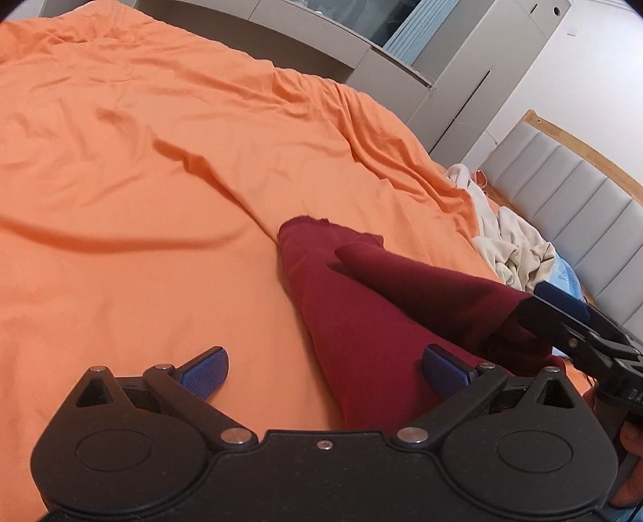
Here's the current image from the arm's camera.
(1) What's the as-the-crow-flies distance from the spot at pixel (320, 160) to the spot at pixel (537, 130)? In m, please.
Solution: 1.348 m.
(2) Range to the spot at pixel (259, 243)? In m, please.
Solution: 0.292 m.
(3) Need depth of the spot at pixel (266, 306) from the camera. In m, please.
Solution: 0.239 m.
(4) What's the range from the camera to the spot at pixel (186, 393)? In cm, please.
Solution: 7.8 cm.
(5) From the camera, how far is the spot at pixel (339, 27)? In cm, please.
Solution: 120.9 cm.
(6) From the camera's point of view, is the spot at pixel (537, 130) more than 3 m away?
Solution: No.
